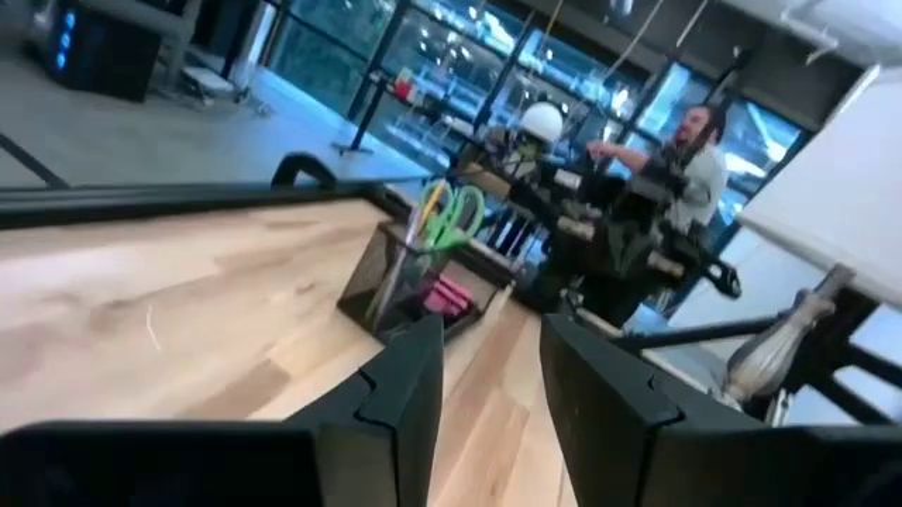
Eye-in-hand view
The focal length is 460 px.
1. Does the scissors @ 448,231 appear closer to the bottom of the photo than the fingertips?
No.
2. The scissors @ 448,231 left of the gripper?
Yes.
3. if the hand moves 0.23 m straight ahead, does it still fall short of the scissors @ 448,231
Yes.
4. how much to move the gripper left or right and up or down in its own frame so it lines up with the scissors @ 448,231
Left 0.017 m, down 0.091 m.
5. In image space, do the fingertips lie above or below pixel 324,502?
Above.
